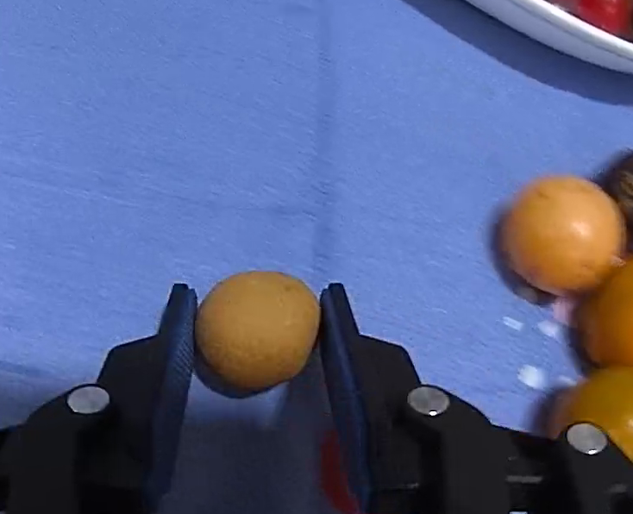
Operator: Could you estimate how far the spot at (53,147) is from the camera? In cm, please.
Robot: 14.8
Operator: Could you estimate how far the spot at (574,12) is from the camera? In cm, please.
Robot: 22.6
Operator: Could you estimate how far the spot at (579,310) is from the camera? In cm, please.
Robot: 16.5
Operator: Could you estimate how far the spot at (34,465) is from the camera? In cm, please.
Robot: 6.3
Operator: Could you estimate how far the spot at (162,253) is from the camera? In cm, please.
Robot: 14.2
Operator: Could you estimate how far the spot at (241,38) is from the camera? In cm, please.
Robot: 18.6
